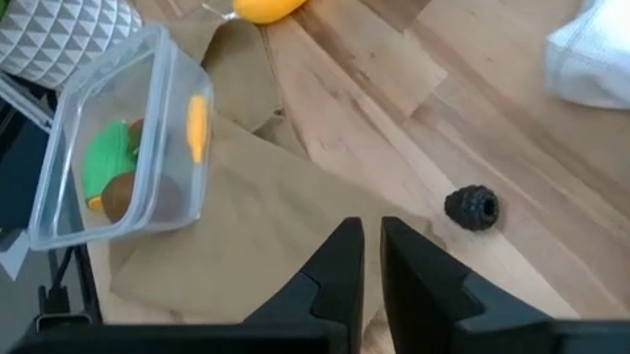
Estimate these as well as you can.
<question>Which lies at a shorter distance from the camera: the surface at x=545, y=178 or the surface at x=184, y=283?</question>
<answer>surface at x=545, y=178</answer>
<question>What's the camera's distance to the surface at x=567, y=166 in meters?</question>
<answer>0.200</answer>
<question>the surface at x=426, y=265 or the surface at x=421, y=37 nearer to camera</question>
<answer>surface at x=426, y=265</answer>
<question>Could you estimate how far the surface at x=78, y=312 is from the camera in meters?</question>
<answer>0.406</answer>
